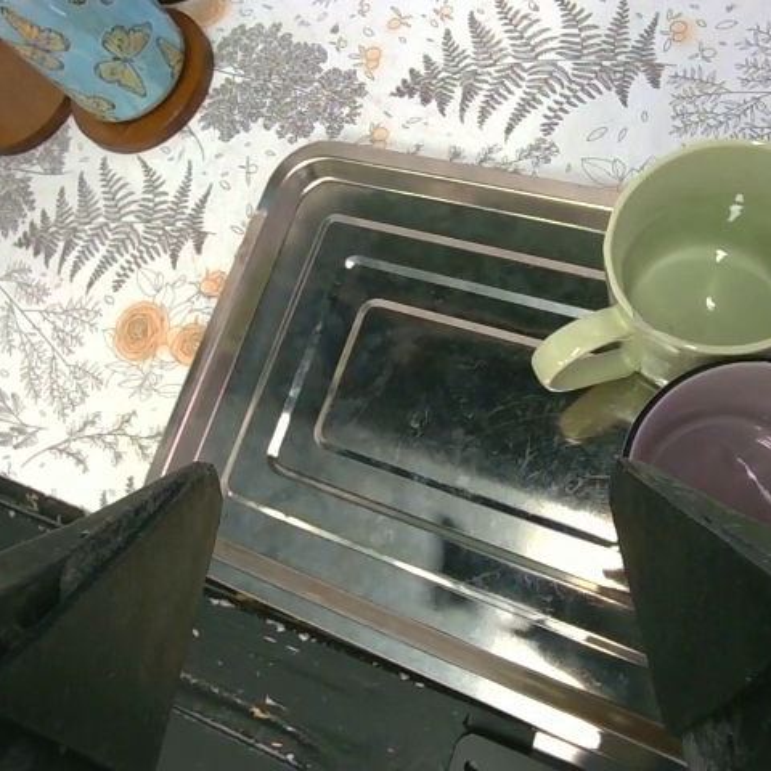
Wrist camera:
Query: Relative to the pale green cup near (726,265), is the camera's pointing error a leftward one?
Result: yes
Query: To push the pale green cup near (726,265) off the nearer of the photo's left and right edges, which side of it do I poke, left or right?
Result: left
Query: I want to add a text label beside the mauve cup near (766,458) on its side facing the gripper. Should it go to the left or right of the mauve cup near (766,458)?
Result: left
